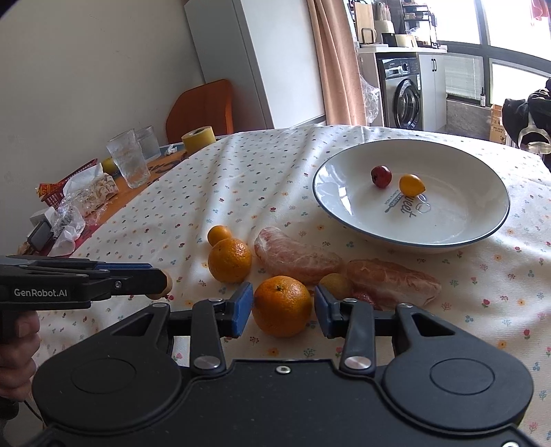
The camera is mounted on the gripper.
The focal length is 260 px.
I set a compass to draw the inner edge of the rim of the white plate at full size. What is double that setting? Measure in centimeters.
approx. 19.8 cm
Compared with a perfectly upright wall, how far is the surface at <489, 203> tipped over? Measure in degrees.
approx. 46°
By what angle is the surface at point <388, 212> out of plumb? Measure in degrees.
approx. 89°
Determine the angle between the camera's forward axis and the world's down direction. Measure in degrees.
approx. 55°
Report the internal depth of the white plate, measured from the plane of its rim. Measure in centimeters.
approx. 3.5 cm
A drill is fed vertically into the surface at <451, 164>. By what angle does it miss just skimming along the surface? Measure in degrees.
approx. 51°
